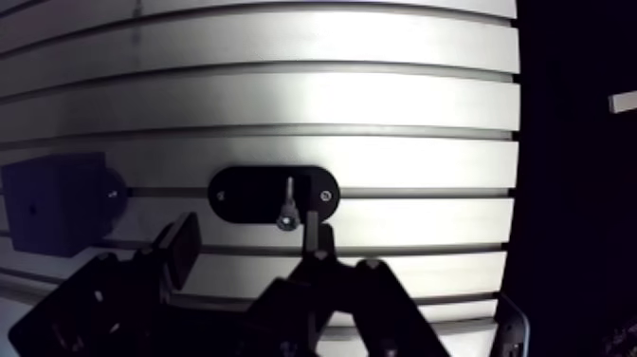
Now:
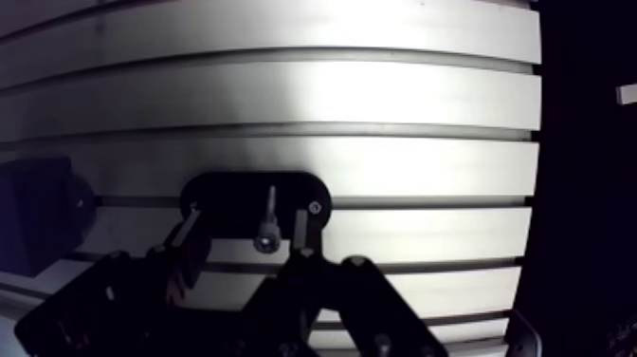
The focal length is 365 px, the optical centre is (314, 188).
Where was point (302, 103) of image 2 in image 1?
[315, 108]
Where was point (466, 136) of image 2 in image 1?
[455, 136]
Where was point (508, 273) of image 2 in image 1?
[495, 258]
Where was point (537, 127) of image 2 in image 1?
[517, 128]
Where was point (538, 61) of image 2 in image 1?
[517, 71]
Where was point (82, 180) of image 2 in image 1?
[116, 174]
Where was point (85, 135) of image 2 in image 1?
[119, 133]
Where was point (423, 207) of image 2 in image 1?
[418, 197]
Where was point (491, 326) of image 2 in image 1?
[481, 306]
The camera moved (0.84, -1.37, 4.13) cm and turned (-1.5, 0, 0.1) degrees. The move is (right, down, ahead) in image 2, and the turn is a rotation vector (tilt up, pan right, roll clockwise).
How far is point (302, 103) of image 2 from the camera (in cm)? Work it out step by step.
Same point in image 1: (315, 108)
Lens distortion: small
With the camera's turn undone = (315, 108) rotated by (1.5, 0, -0.1) degrees = (315, 98)
Parallax in x = 315 - 302 = 13 px
Pixels from centre = 315 - 314 = 1 px
Depth = (focal length * move right - pixels from centre * move ahead) / parallax = (365 * 0.84 - 1 * 4.13) / 13 = (306.6 - 4.13) / 13 = 302.47 / 13 = 23.3 cm
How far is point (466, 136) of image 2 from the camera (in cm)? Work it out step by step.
Same point in image 1: (455, 136)
Lens distortion: too large to triangulate
Estimated depth ≈ 24.0 cm
